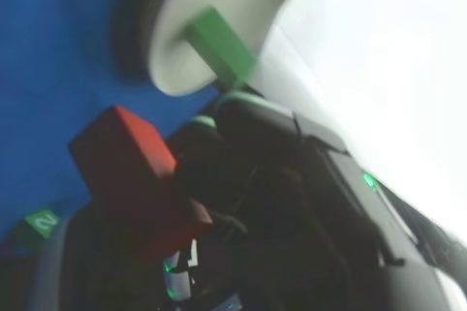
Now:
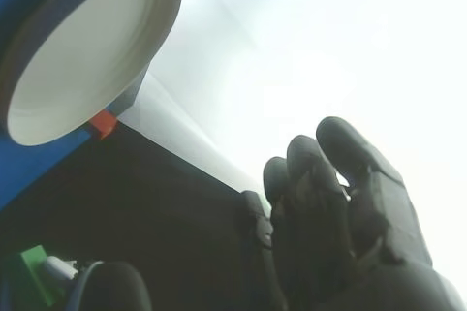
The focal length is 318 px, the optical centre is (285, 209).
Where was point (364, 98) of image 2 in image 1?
out of view
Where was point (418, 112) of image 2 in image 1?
out of view
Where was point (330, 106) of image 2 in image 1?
out of view
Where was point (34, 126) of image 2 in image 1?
[175, 75]
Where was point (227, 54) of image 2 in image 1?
[366, 1]
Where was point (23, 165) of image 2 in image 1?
[161, 117]
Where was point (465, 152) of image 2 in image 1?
out of view
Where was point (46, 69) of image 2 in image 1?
[191, 12]
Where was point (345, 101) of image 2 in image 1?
out of view
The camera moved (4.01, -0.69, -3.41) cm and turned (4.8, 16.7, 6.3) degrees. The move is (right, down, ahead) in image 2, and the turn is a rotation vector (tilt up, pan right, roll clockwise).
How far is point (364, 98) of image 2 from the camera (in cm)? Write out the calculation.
Same point in image 1: out of view, so can't triangulate
Estimated depth ≈ 50.4 cm
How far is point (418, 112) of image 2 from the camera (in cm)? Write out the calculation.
Same point in image 1: out of view, so can't triangulate
Estimated depth ≈ 50.2 cm
